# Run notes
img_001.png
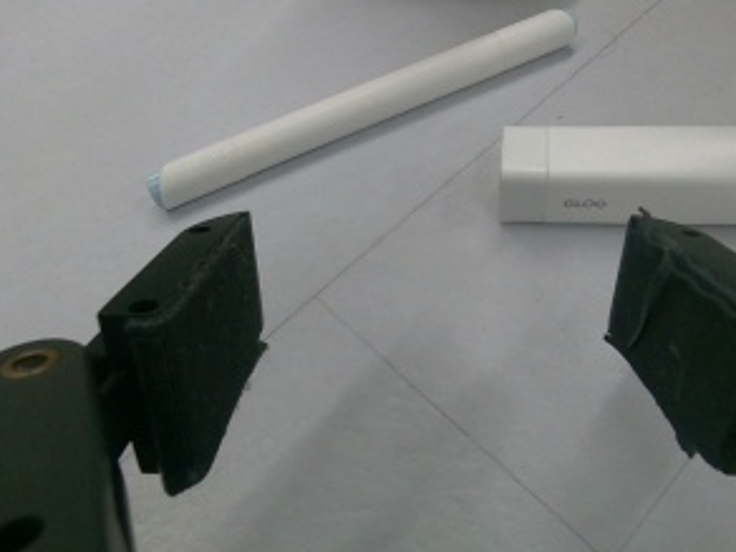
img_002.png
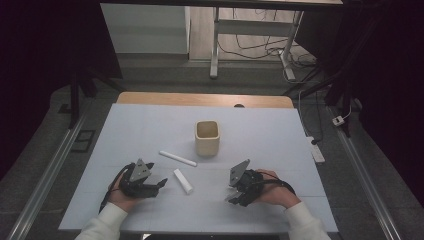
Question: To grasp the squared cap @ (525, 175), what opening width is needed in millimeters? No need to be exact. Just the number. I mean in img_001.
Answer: 11

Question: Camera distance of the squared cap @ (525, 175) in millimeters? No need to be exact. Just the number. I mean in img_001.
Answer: 137

